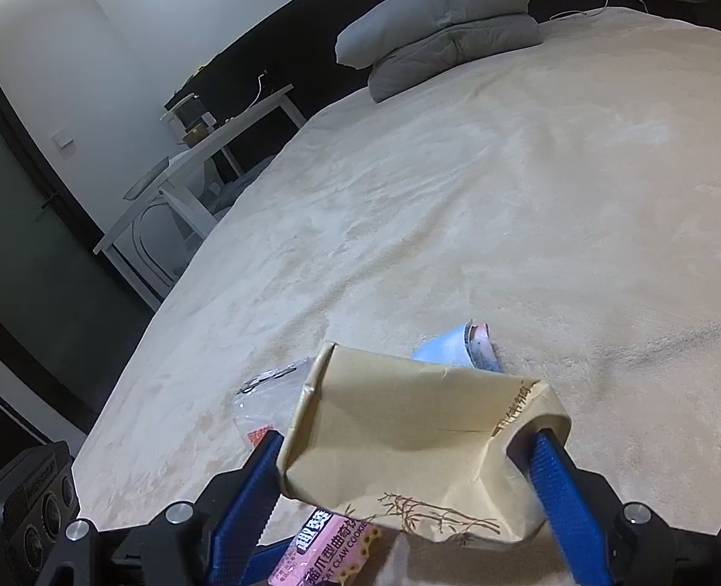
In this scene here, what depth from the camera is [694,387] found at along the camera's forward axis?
13.0 cm

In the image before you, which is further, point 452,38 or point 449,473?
point 452,38

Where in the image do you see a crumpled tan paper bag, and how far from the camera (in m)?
(411, 444), 0.101 m

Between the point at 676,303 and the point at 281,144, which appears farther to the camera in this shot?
the point at 281,144

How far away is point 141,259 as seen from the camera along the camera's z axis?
138.6cm

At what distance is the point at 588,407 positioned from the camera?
0.161 m

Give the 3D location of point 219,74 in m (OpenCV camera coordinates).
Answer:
(-0.745, -1.132, 1.667)

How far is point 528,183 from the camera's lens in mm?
323

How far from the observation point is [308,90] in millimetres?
1661

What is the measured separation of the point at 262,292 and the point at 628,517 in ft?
1.460

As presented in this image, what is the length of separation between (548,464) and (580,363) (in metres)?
0.117

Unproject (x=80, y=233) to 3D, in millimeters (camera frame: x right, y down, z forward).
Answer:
(-1178, -285, 1298)

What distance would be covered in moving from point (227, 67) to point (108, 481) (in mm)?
1902

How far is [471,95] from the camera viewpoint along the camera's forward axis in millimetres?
658

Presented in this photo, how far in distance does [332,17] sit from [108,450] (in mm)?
1734

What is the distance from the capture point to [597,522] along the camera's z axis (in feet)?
0.192

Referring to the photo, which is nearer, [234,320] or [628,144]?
[628,144]

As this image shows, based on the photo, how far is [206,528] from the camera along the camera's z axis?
0.214 feet
